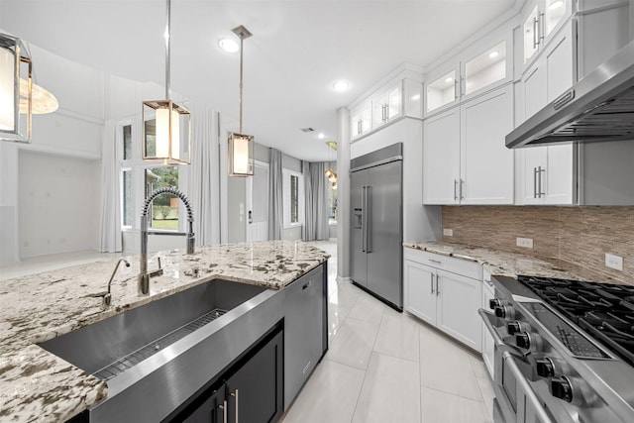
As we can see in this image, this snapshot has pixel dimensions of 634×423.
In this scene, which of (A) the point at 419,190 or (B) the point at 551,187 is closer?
(B) the point at 551,187

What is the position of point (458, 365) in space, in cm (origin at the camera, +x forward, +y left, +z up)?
(201, -115, -125)

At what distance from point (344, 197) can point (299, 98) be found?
1.64m

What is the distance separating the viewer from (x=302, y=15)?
2062mm

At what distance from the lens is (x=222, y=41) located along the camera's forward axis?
7.71ft

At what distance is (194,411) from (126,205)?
7121 millimetres

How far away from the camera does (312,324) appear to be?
72.1 inches

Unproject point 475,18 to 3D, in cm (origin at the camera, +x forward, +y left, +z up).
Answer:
(213, -137, 167)

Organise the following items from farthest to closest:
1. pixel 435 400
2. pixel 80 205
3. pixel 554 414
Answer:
pixel 80 205 → pixel 435 400 → pixel 554 414

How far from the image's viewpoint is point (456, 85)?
2.57 m

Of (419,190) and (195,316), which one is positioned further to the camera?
(419,190)

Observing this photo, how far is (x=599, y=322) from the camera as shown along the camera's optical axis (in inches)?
33.4

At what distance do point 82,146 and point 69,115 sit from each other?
70 centimetres

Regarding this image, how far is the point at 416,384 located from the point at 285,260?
1.32 meters

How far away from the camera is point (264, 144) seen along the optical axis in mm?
6352

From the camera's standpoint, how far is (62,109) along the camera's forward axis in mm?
5715

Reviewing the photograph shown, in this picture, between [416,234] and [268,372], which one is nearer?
[268,372]

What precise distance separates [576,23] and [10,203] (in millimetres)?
8224

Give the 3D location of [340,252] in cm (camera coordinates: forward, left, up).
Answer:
(409, -38, -67)

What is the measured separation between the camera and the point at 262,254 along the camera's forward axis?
2.06m

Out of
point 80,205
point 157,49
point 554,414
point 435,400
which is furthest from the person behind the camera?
point 80,205

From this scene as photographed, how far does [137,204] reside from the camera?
5.82 metres

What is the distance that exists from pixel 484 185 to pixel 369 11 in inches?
71.3
